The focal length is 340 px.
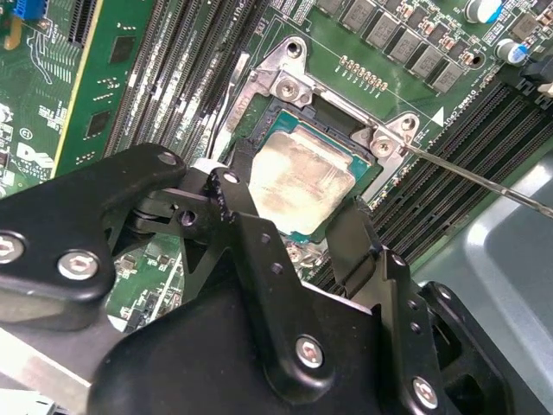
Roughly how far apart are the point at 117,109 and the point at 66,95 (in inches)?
0.94

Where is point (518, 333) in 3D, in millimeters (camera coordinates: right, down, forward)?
(94, 49, 131)

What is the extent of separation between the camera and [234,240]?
0.086 meters

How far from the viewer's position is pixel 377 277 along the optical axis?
108mm

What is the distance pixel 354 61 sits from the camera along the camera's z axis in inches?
5.06

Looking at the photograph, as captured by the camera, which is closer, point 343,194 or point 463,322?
point 463,322

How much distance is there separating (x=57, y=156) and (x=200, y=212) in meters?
0.056

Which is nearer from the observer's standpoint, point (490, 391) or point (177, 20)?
point (490, 391)

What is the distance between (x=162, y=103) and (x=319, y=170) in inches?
2.71

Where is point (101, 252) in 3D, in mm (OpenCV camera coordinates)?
(-32, 9, 64)

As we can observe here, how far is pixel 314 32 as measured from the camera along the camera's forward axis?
0.123 meters

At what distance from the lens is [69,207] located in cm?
6.9

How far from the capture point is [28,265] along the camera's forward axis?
0.055 meters

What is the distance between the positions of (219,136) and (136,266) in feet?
0.310

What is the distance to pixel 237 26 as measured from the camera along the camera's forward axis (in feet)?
0.400

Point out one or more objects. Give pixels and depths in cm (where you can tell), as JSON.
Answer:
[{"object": "thin locking lever", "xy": [481, 180]}, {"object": "cpu", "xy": [298, 186], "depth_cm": 14.7}]

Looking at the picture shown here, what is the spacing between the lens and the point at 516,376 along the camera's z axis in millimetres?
88

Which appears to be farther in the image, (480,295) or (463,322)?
(480,295)
